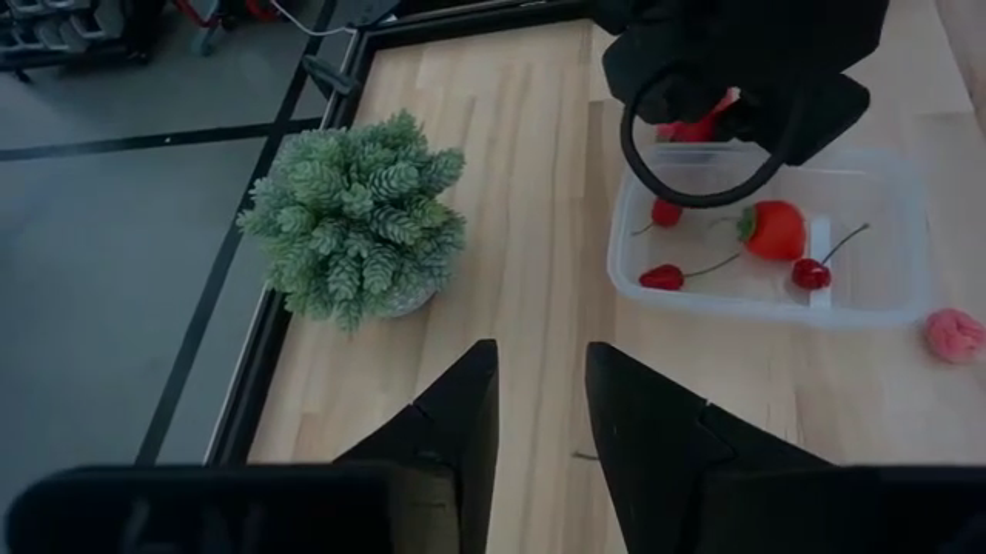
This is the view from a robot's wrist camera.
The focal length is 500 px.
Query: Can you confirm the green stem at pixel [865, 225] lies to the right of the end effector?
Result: yes
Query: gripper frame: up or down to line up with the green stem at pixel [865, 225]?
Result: To aim directly at the green stem at pixel [865, 225], the end effector must shift, in its own frame, down.
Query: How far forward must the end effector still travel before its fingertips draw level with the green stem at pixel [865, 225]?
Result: The forward distance from the fingertips along the tool axis to the green stem at pixel [865, 225] is 24.0 centimeters.
